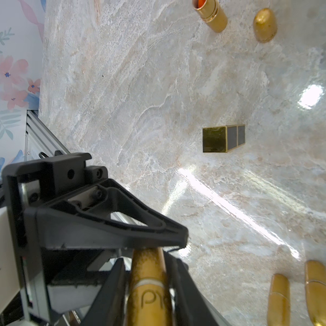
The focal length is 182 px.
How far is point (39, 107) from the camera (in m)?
0.537
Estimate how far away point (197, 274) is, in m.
0.291
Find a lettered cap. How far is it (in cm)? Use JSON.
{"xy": [150, 299], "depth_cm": 7.6}
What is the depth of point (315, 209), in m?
0.190
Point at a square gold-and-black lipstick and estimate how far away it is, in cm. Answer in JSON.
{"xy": [223, 137], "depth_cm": 16.3}
